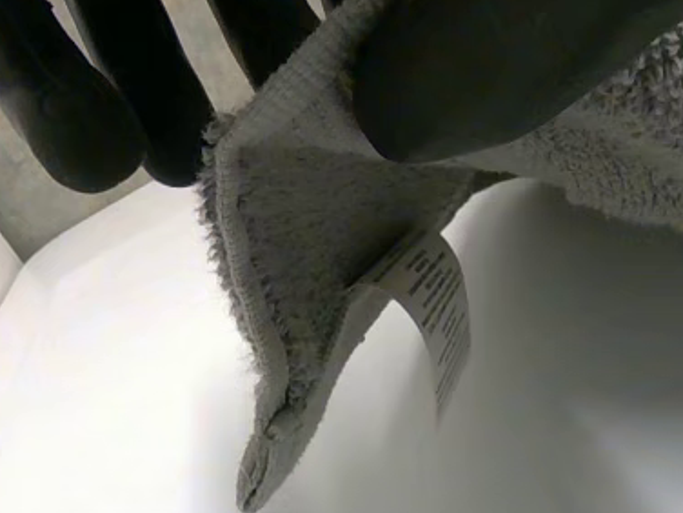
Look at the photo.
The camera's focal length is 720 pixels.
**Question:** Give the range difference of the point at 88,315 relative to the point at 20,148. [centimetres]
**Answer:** -20.2 cm

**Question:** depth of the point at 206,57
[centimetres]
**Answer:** 64.8 cm

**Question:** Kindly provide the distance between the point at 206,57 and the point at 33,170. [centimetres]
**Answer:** 19.6 cm

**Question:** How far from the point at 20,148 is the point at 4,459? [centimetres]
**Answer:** 37.8 cm

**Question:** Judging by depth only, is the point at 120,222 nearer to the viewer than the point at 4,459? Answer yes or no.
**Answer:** No

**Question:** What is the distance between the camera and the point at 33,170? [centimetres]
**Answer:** 65.5 cm

